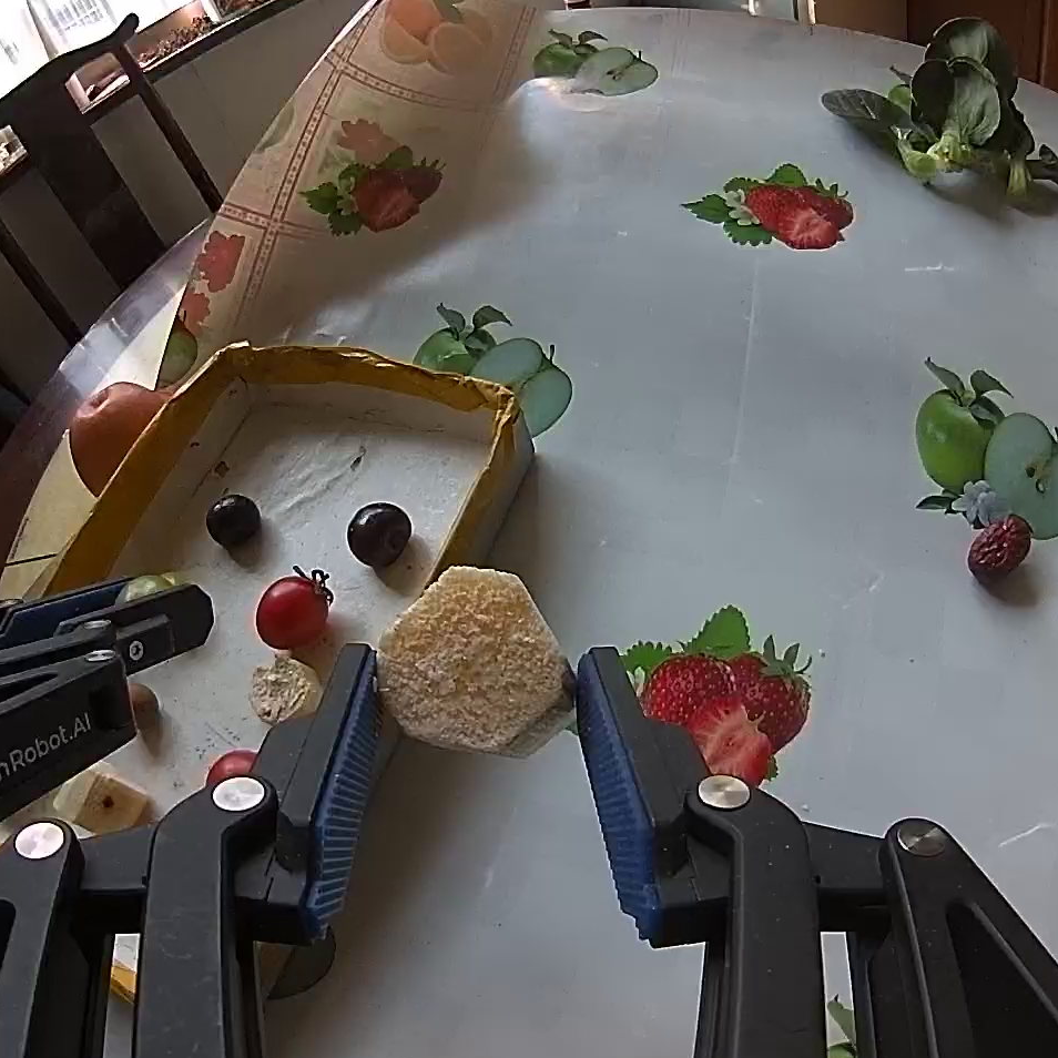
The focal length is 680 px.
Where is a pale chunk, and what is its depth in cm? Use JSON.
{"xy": [469, 674], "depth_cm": 12.0}
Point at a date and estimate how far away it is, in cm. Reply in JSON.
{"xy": [999, 549], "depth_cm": 20.7}
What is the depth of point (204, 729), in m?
0.28
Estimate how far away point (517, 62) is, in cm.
43.2
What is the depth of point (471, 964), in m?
0.19
